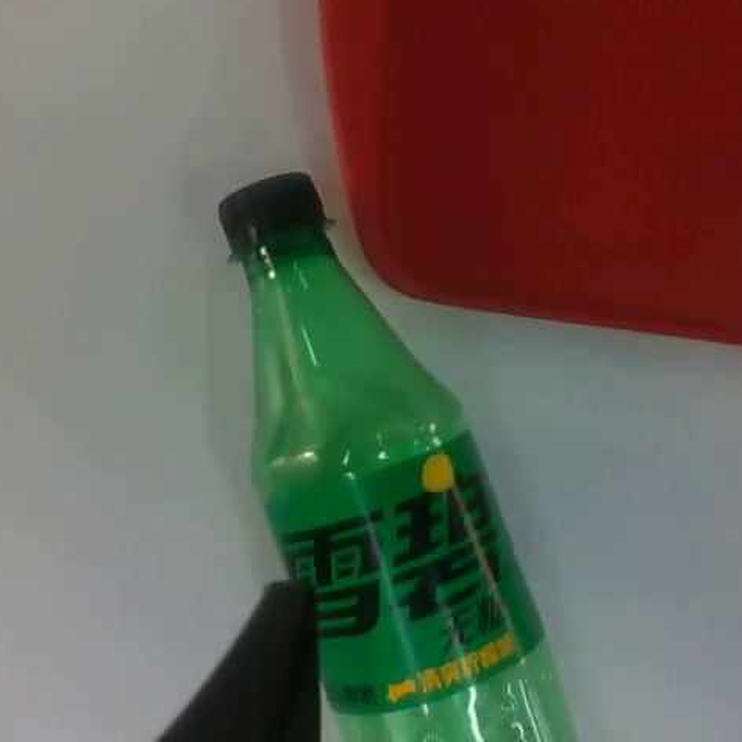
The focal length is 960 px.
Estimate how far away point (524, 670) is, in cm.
24.3
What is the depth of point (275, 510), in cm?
24.9
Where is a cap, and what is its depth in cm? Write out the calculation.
Location: (278, 203)
Endpoints: (224, 228), (317, 192)
Apparent size = √((317 - 224)² + (228 - 192)²) = 100 px
Physical size ≈ 2.7 cm
Distance = focal length · physical size / apparent size = 960 · 2.7 / 100 = 25.9 cm
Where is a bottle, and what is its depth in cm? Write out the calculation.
Location: (372, 483)
Endpoints: (266, 511), (473, 442)
Apparent size = √((473 - 266)² + (511 - 442)²) = 218 px
Physical size ≈ 5.8 cm
Distance = focal length · physical size / apparent size = 960 · 5.8 / 218 = 25.5 cm
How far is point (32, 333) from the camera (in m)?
0.274
